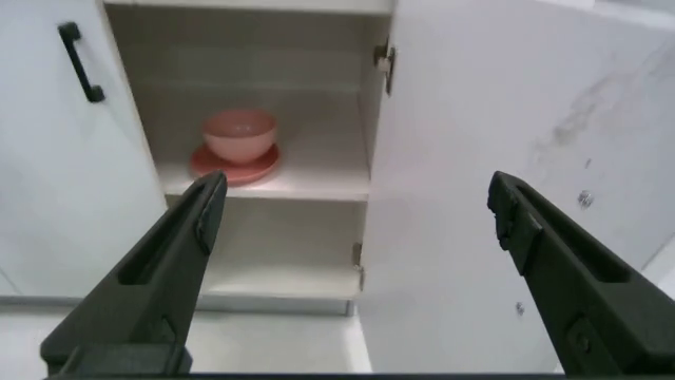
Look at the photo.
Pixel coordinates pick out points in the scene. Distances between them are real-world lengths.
From the spot at pixel (261,116), how far is the spot at pixel (341,307)? 0.490 meters.
Depth of the spot at pixel (341,307) from the viewer? 0.857 meters.
Determine whether the spot at pixel (499,303) is positioned at a distance of less than 0.2 meters from the camera. (yes/no) No.
Who's closer to the camera, the spot at pixel (233,247) or the spot at pixel (261,116)? The spot at pixel (261,116).
Between the spot at pixel (339,207) and the spot at pixel (559,322), what's closest to the camera? The spot at pixel (559,322).
What's the camera depth reading for the spot at pixel (331,56)? 0.938 meters.
How far is it from the spot at pixel (559,322) over to the spot at pixel (499,303)? 0.206 meters.
